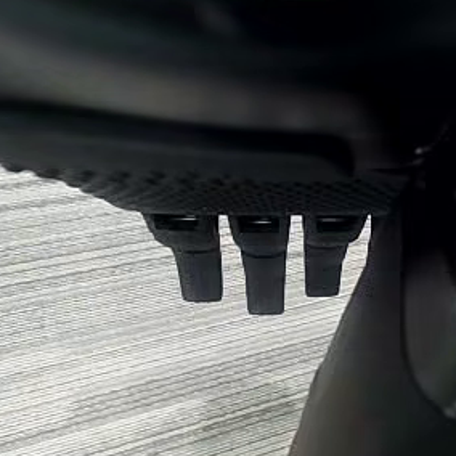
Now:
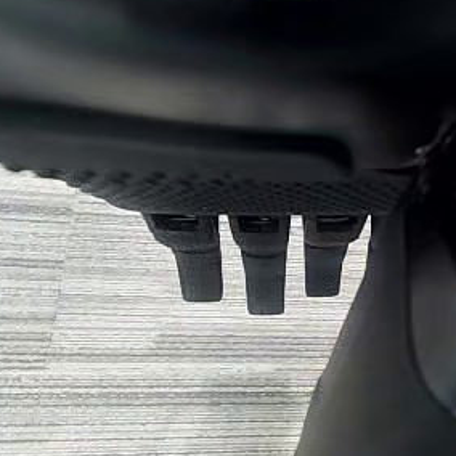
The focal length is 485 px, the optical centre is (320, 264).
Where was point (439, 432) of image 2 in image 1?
on the gripper
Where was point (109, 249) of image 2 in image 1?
out of view
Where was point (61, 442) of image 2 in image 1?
out of view
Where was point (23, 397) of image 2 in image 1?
out of view
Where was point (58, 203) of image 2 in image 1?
out of view
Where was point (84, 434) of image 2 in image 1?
out of view
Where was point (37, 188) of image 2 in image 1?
out of view
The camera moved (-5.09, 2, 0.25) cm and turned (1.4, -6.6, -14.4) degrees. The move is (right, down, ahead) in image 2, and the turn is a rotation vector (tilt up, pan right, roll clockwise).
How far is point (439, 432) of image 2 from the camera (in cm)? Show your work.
Match in image 1: it moves with the camera, so can't triangulate
Estimated depth ~ 6.1 cm
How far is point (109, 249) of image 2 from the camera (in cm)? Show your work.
Match in image 1: out of view, so can't triangulate
Estimated depth ~ 53.4 cm
